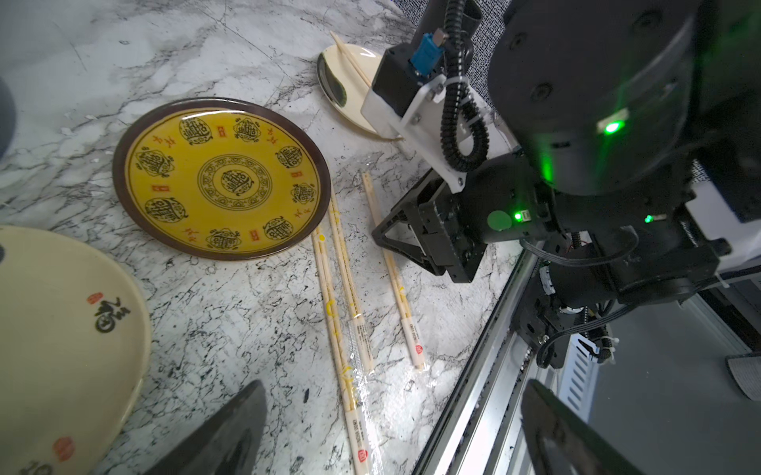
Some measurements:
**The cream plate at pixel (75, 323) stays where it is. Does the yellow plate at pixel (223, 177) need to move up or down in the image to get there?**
down

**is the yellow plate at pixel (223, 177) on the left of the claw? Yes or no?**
yes

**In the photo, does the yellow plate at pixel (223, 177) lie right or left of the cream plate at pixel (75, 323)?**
right

